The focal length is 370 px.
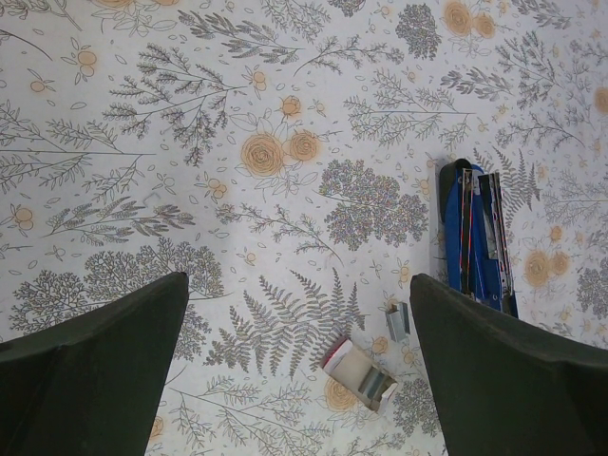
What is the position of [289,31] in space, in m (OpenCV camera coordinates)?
(-0.016, -0.191, 0.348)

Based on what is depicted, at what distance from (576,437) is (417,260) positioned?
33.8 centimetres

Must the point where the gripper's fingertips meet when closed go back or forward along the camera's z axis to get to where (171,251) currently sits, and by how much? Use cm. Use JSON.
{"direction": "forward", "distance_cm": 15.8}

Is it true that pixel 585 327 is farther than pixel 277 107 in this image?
Yes

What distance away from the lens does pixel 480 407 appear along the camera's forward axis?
3.63 inches

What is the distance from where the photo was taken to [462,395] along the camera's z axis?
10.2cm

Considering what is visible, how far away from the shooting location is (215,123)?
32.2 centimetres

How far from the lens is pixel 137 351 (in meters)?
0.105

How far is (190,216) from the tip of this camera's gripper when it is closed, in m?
0.192

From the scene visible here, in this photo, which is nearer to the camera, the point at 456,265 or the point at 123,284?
the point at 123,284

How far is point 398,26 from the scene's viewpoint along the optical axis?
1.284ft

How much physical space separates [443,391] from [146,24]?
34.2 cm

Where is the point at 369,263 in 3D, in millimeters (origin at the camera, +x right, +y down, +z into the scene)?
(63, 31, 372)

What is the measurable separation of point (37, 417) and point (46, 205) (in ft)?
0.863

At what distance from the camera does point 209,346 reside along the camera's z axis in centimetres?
31.6

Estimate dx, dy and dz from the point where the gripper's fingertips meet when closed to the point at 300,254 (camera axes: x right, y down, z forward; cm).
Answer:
(-0.2, 0.1, 19.8)

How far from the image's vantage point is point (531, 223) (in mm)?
454

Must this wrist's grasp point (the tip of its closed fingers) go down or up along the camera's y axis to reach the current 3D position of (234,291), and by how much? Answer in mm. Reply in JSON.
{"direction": "down", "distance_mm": 32}

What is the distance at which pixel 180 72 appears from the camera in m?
0.313

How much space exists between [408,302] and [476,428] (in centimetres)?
29.8

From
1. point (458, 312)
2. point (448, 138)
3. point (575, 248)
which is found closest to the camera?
point (458, 312)

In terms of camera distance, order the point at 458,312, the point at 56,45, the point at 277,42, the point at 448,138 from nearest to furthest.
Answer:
1. the point at 458,312
2. the point at 56,45
3. the point at 277,42
4. the point at 448,138

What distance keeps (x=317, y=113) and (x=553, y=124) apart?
12.96 inches

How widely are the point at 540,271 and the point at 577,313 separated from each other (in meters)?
0.088

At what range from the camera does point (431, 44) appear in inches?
15.99

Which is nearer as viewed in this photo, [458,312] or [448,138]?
[458,312]

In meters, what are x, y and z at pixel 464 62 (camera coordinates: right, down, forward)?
(0.182, -0.197, 0.422)
